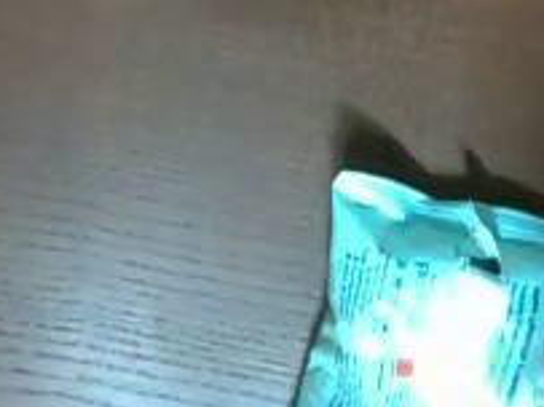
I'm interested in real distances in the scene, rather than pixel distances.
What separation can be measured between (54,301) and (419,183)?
11.3cm

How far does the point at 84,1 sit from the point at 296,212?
86mm

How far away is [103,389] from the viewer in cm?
26.7

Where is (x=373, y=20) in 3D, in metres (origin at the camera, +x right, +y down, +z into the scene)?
(0.029, -0.053, 0.247)

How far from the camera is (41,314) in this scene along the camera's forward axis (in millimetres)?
263

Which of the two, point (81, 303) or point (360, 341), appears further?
point (81, 303)

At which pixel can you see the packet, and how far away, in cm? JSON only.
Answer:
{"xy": [448, 373], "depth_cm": 23.9}

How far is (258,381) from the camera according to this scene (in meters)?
0.266

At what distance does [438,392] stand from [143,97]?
11.6 cm

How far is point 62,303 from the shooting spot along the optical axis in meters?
0.263

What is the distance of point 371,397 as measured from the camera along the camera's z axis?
238 mm

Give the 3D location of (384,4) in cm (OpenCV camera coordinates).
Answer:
(3.2, -5.8, 24.6)

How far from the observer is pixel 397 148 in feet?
0.831

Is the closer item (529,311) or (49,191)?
(529,311)

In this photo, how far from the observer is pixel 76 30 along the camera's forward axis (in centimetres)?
24.8

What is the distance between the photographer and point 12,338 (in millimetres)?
265

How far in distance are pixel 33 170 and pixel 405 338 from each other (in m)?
0.116
